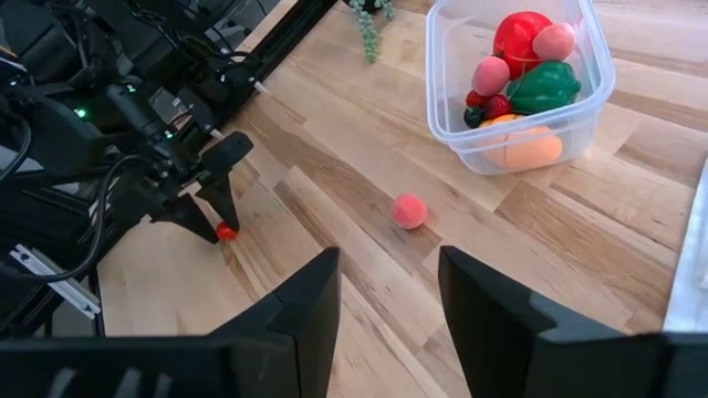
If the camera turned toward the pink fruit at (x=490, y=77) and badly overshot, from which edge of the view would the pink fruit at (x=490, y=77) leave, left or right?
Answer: left
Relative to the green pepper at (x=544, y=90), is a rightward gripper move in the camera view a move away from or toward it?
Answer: toward
